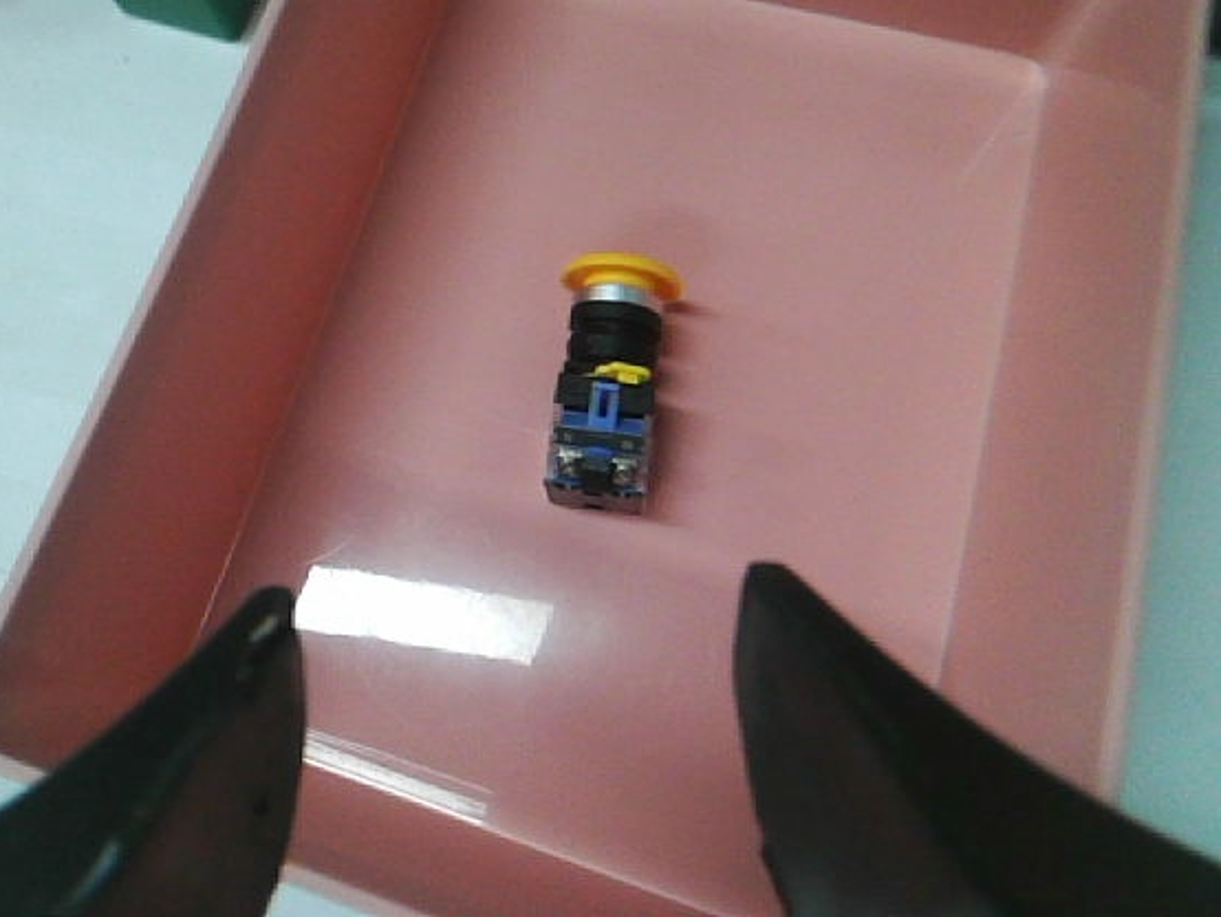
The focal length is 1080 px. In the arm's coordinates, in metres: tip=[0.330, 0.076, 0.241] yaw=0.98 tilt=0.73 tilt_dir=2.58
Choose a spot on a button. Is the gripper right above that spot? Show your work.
Button: pixel (607, 391)
Where the gripper would land: (556, 737)
Error right in the image ~ 0.019 m
Error up in the image ~ 0.094 m
Image right, in the arm's axes = (cos(yaw), sin(yaw)) = (cos(0.98), sin(0.98)) = (0.557, 0.830)
Image up, in the arm's axes = (-sin(yaw), cos(yaw)) = (-0.830, 0.557)
Move = error right * image right + error up * image up = 0.019 * (0.557, 0.830) + 0.094 * (-0.830, 0.557) = (-0.067, 0.068) m
Target = tip + move = (0.330, 0.076) + (-0.067, 0.068) = (0.263, 0.144) m
Length of the move = sqrt((-0.067)**2 + 0.068**2) = 0.095 m
Lined up (within 0.02 m)? 0.095 >= 0.02, so no
